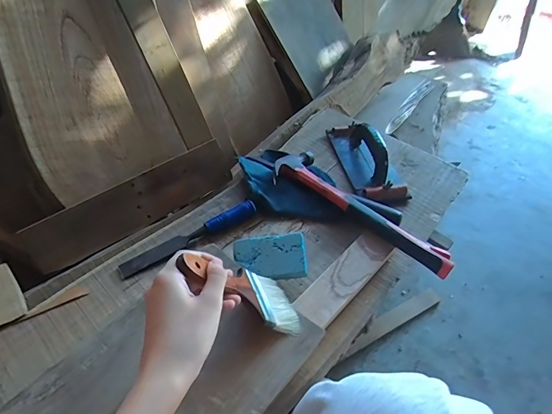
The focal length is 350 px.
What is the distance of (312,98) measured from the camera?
3.050ft

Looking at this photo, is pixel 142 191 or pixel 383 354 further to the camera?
pixel 383 354

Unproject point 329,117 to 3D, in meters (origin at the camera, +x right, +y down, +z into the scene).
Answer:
(0.125, -0.210, 0.824)

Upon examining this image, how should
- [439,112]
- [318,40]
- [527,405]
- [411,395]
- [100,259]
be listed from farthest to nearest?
[439,112] → [318,40] → [527,405] → [100,259] → [411,395]

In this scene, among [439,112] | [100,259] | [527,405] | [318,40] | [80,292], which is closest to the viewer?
[80,292]

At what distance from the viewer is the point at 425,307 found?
84.2cm

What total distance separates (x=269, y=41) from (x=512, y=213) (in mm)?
878

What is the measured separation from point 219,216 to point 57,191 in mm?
251

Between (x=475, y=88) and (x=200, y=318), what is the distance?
72.10 inches

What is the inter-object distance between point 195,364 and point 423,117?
1.107 metres

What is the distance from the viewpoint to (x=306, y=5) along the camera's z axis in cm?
96.0

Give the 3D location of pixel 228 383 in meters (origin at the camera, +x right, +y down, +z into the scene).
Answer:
(-0.050, 0.187, 0.370)

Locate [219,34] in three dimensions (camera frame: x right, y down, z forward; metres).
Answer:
(-0.128, -0.393, 0.799)

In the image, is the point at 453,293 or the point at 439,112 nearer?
the point at 453,293

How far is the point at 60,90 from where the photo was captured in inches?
20.97

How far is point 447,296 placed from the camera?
870mm

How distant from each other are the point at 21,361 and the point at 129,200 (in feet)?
0.877

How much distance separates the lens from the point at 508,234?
1024mm

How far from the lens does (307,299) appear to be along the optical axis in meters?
0.466

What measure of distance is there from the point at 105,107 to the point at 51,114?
0.079 metres

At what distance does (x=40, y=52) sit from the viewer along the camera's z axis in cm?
51.4

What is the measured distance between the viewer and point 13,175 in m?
0.541

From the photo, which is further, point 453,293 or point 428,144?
point 428,144
